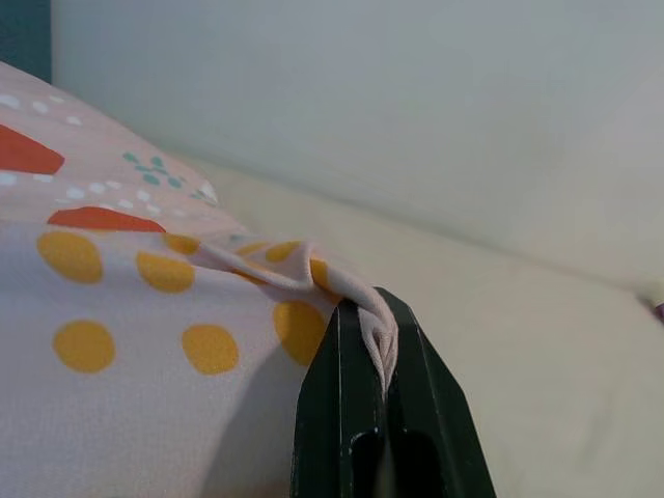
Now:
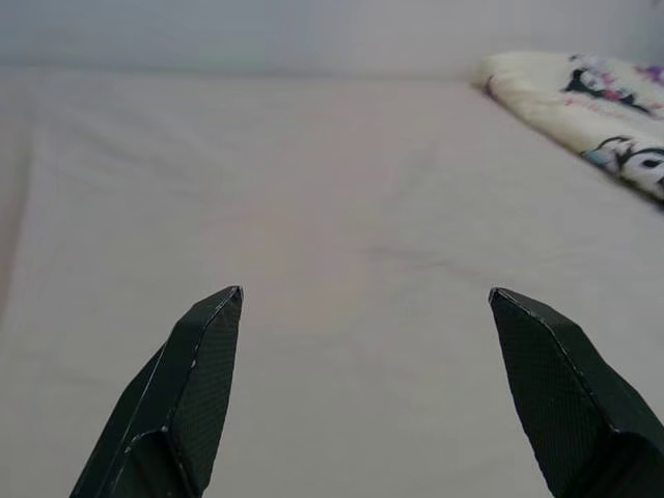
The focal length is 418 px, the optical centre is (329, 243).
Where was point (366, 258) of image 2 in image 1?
out of view
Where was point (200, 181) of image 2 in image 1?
hidden
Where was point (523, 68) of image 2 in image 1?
out of view
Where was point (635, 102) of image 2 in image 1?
out of view
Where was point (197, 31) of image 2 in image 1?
[396, 196]
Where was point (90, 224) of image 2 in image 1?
hidden
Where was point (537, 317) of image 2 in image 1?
on the gripper
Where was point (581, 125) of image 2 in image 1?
out of view
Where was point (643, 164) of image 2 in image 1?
out of view
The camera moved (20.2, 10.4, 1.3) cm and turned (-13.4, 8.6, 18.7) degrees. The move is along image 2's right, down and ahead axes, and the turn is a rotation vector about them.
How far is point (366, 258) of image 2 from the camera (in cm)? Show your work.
Match in image 1: out of view, so can't triangulate
Depth ≈ 45.9 cm
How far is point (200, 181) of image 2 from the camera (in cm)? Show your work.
Match in image 1: hidden, so can't triangulate
Depth ≈ 53.7 cm
